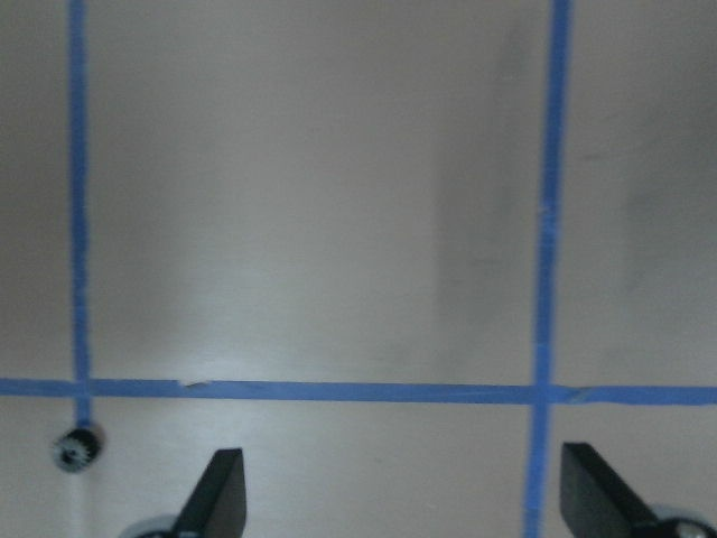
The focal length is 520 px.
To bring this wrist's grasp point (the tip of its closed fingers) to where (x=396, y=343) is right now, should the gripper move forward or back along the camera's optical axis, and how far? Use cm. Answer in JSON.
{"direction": "forward", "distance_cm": 11.2}

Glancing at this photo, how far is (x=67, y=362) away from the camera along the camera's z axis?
0.933 ft

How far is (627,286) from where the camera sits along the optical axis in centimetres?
26.2

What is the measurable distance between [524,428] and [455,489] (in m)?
0.049

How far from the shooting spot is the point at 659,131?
254 mm

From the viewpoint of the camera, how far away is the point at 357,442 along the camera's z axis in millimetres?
278

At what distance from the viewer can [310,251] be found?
0.886 feet

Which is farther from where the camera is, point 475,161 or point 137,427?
point 137,427

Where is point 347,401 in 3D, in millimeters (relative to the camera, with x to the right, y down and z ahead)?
(-7, 70, 277)

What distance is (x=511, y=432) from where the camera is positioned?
273 millimetres

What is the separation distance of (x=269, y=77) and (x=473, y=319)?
16.1cm

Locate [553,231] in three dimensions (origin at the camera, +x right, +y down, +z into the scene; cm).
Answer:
(9.7, -1.9, 26.1)

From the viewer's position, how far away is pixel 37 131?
27.3 cm

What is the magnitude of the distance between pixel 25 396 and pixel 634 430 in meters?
0.328

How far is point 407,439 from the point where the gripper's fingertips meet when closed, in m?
0.122

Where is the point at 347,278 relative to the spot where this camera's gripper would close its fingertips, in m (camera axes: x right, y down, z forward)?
(-0.018, -0.053, 0.110)

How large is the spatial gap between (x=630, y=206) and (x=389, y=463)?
18.0cm

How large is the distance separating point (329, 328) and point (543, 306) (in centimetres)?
11.0

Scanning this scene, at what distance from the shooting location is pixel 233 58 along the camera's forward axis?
0.263 metres

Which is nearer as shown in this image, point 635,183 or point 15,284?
point 635,183

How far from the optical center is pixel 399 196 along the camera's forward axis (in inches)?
10.41

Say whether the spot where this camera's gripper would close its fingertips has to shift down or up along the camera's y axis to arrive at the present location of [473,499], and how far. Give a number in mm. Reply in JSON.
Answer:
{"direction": "down", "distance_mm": 65}

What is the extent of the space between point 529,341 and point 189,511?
0.198 metres

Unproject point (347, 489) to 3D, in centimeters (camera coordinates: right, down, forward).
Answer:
(-0.7, 11.9, 28.1)
